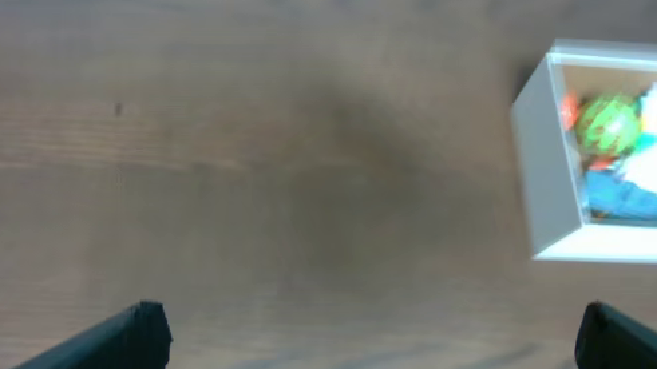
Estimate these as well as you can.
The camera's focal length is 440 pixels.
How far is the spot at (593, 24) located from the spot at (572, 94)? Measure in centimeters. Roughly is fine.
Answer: 16 centimeters
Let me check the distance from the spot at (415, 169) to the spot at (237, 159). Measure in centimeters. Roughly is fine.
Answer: 19 centimeters
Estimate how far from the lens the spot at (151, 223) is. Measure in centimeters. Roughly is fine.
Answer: 45 centimeters
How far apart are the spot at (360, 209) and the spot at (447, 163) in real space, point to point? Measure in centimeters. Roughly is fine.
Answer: 11 centimeters
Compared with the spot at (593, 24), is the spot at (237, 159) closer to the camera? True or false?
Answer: true
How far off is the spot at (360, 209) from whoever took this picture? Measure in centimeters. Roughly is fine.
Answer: 45 centimeters
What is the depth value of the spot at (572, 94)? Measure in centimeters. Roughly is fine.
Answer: 47 centimeters
